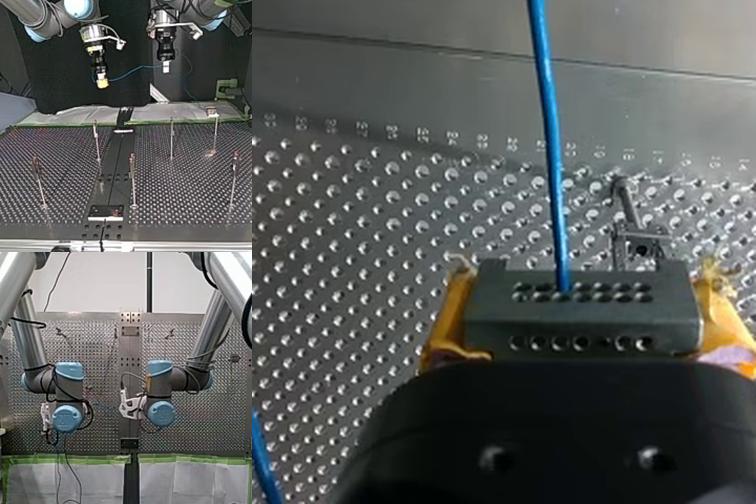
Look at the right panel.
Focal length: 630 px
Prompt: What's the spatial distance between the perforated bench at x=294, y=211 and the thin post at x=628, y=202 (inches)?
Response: 9.6 inches

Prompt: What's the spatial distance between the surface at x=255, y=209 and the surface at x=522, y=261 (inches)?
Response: 7.8 inches

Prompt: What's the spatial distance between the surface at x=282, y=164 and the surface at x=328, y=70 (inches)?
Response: 3.1 inches

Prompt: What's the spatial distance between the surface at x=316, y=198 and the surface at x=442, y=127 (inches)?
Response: 4.2 inches

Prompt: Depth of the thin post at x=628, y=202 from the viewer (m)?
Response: 0.425 metres

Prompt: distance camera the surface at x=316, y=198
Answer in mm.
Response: 481 millimetres

